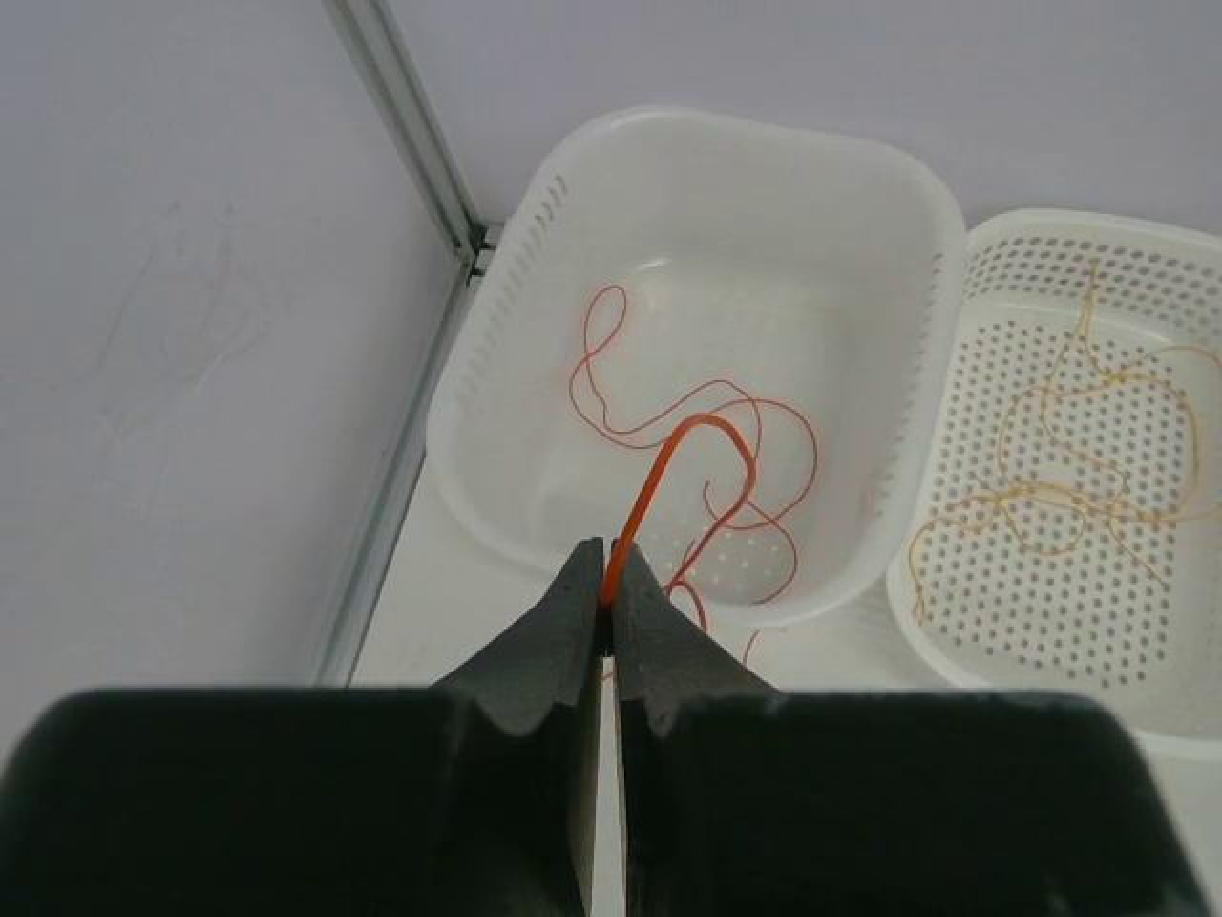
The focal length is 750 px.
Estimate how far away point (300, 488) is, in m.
0.56
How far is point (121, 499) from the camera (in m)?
0.40
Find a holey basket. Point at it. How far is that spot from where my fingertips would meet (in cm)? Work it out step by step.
Where the fingertips would meet: pixel (606, 556), depth: about 14.9 cm
Holey basket: pixel (787, 262), depth: about 61.3 cm
Ahead = object depth - fingertip depth = 61.3 - 14.9 = 46.4 cm
Right of the fingertips: about 14.3 cm
Down from the fingertips: about -18.7 cm
Straight-line distance = sqrt(ahead^2 + right^2 + down^2) = sqrt(46.4^2 + 14.3^2 + (-18.7)^2) = 52.0 cm
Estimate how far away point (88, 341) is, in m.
0.36
